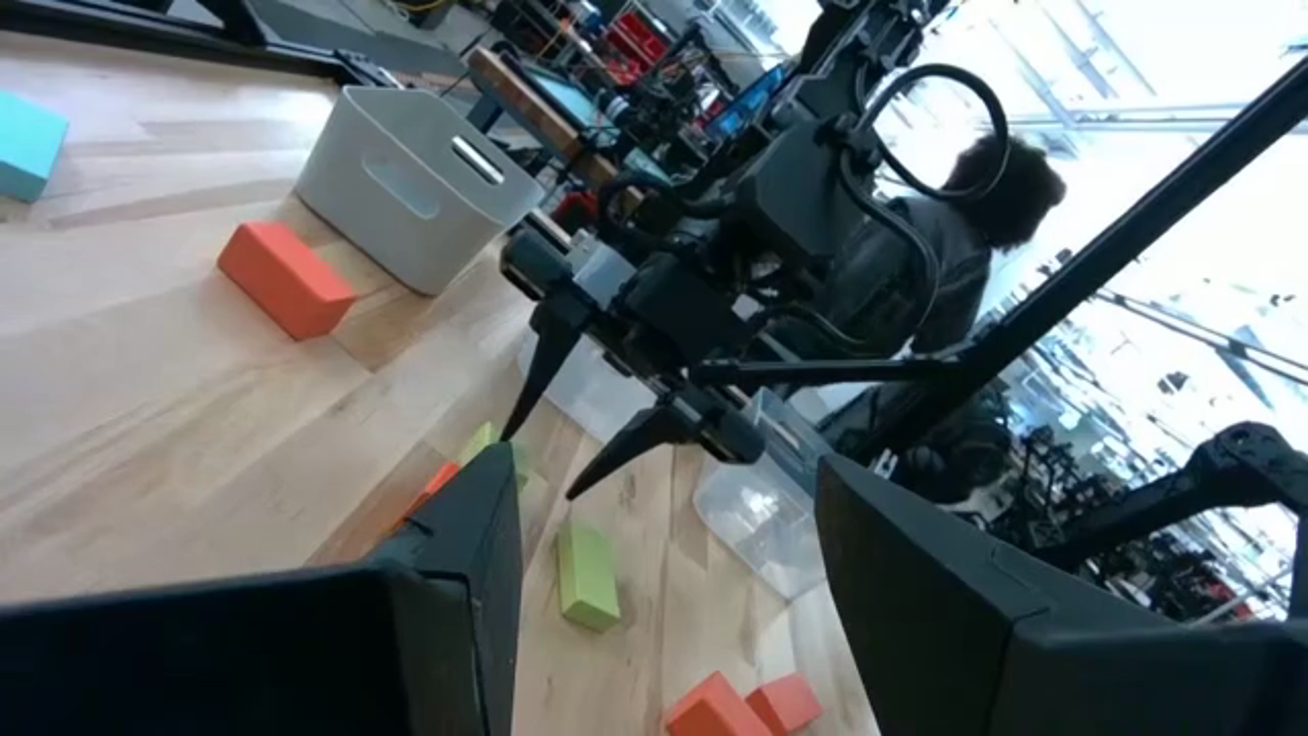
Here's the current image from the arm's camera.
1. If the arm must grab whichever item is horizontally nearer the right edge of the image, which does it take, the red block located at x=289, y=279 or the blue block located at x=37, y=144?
The red block.
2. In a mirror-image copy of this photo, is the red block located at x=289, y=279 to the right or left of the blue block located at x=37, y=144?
Left.
